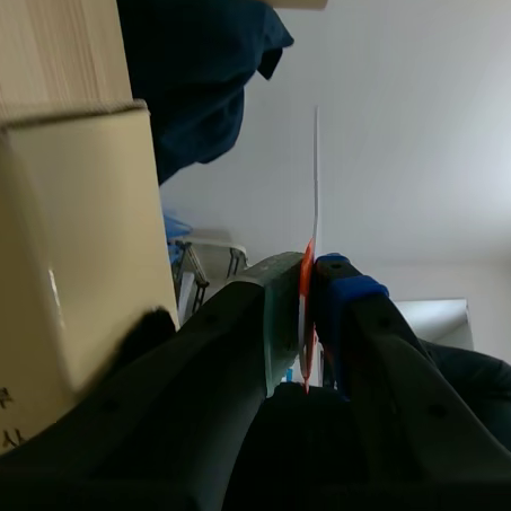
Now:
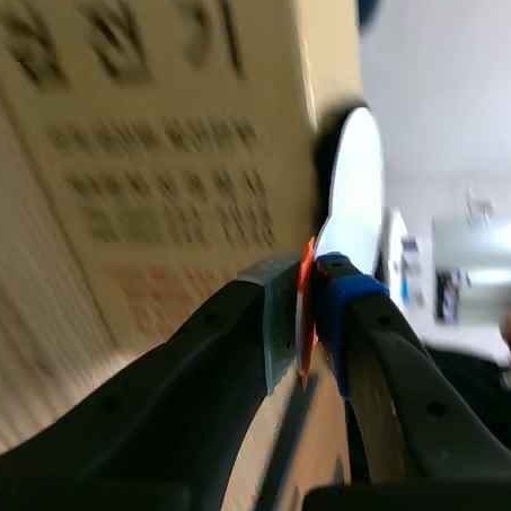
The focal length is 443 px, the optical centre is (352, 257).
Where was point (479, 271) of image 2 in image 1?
hidden
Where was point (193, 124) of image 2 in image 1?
out of view
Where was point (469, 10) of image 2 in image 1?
[334, 121]
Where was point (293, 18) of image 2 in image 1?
[45, 300]
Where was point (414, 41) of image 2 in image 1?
[285, 143]
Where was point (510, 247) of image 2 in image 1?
hidden
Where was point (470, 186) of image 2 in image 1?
hidden
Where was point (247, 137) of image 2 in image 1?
[4, 396]
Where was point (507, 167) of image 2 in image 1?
[380, 253]
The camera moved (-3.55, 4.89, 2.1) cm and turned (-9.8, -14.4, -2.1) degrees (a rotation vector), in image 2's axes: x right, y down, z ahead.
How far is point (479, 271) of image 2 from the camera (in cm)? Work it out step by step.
In image 1: hidden, so can't triangulate
Depth by eye ≈ 255.3 cm
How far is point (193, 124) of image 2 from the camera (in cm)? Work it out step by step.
In image 1: out of view, so can't triangulate
Depth by eye ≈ 13.1 cm
